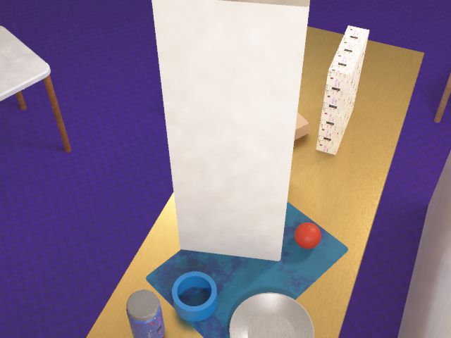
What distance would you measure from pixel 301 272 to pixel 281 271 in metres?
0.05

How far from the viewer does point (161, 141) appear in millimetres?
2684

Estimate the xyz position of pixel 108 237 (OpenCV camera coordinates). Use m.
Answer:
(-0.461, 0.270, 2.341)

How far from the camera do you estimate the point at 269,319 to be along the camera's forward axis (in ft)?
4.30

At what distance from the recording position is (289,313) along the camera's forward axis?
1.31 meters

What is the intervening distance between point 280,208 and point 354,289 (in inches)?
41.20

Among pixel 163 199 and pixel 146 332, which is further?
pixel 163 199

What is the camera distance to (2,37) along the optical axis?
2444 mm

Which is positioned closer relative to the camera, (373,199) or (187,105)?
(187,105)

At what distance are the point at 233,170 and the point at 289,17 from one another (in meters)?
0.38

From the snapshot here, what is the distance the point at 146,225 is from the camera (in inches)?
93.62

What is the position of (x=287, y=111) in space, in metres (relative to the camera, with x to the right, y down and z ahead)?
(0.110, -0.101, 1.053)

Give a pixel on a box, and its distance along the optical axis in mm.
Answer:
(341, 89), 1467 mm

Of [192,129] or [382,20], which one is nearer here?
[192,129]

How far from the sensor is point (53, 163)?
2604 millimetres

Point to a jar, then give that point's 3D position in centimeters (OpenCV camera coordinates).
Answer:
(145, 315), at (-15.9, 29.1, 118.6)

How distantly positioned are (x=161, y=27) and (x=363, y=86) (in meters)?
1.02

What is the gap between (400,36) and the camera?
125.66 inches

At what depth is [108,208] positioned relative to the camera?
2.44 meters
